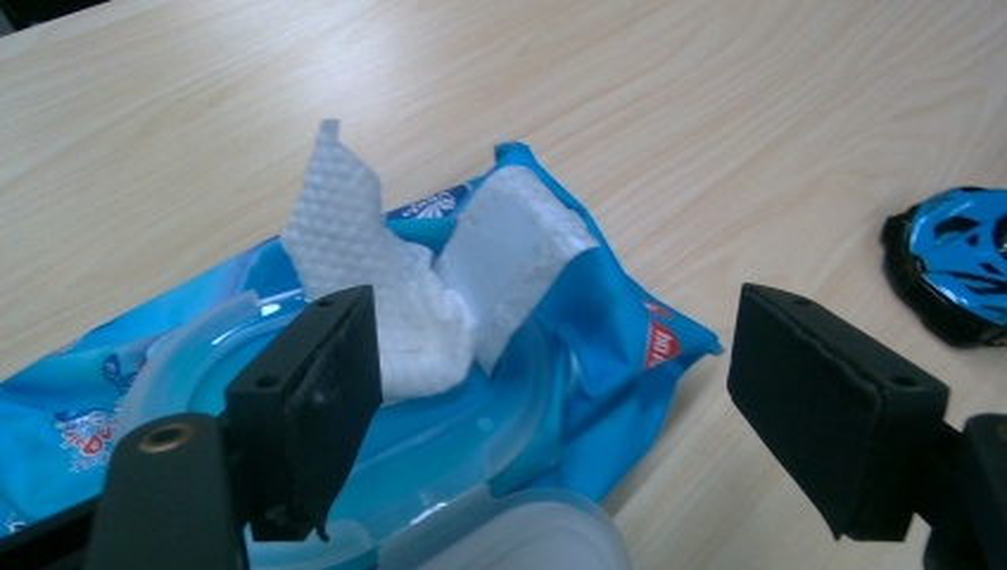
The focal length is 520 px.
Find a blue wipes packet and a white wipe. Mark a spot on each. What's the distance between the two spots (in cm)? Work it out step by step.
Blue wipes packet: pixel (547, 423), depth ~ 12.6 cm
White wipe: pixel (345, 250), depth ~ 12.3 cm
Difference across the image ~ 6.4 cm
Depth difference = 12.6 - 12.3 = 0.3 cm
Distance = sqrt(difference across the image**2 + depth difference**2) = sqrt(6.4**2 + 0.3**2) = 6.4 cm
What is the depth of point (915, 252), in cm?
21.5
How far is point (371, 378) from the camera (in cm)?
9.1
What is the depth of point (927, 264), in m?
0.21
